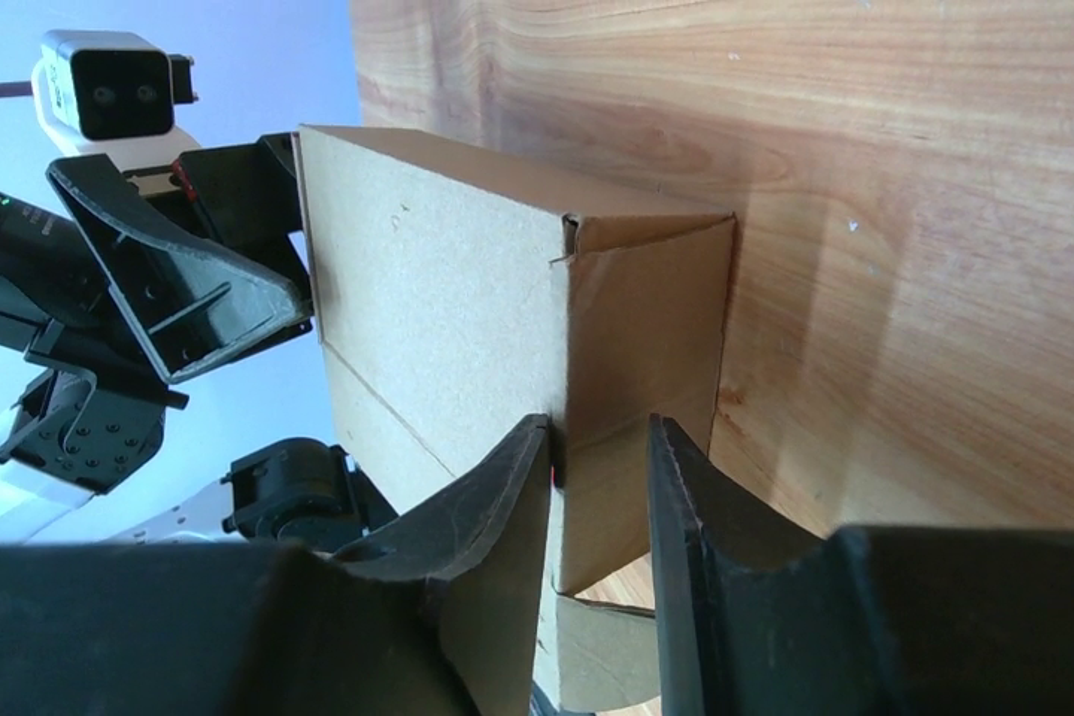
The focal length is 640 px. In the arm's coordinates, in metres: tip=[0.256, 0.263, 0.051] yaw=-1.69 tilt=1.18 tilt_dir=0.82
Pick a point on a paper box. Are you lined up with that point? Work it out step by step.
Paper box: at (519, 279)
Going straight down, the gripper lands at: (703, 404)
Error right in the image ~ -0.005 m
Error up in the image ~ 0.036 m
Image right, in the arm's axes = (cos(yaw), sin(yaw)) = (cos(-1.69), sin(-1.69)) = (-0.119, -0.993)
Image up, in the arm's axes = (-sin(yaw), cos(yaw)) = (0.993, -0.119)
Move = error right * image right + error up * image up = -0.005 * (-0.119, -0.993) + 0.036 * (0.993, -0.119) = (0.036, 0.001) m
New position = tip + move = (0.256, 0.263) + (0.036, 0.001) = (0.292, 0.264) m
Length of the move = sqrt(0.036**2 + 0.001**2) = 0.036 m
Lined up (within 0.02 m)? 0.036 >= 0.02, so no
